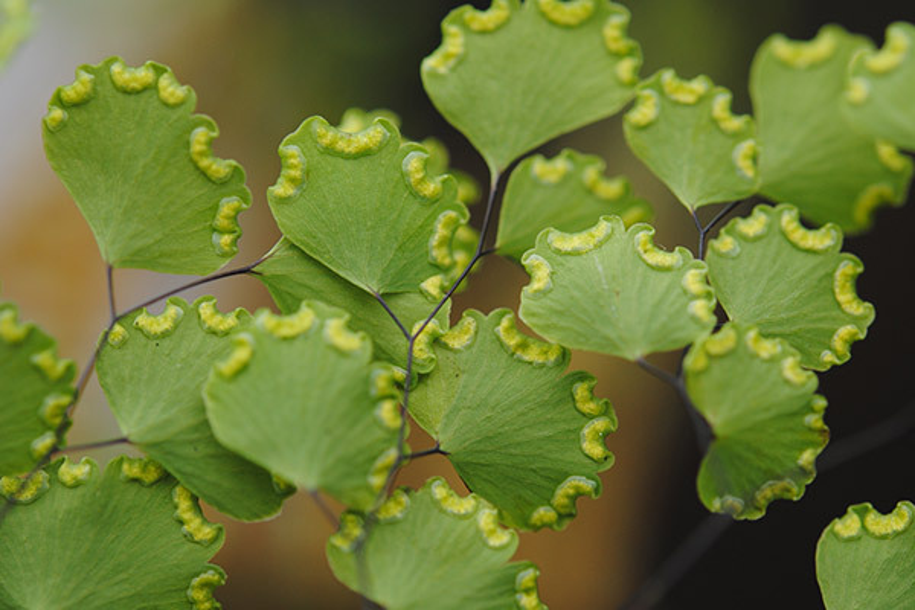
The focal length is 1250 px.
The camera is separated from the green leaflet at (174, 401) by 7.9 centimeters.
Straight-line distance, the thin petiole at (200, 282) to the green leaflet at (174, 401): 0.8 centimeters.
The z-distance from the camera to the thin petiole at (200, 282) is 8.0 centimeters.
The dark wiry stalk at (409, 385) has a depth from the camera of 8.0 centimeters.
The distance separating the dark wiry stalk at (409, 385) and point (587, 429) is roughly 1.2 centimeters.
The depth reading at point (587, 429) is 7.9 centimeters.
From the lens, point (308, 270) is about 8.3 centimeters away.
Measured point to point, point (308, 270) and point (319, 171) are 0.7 centimeters apart.
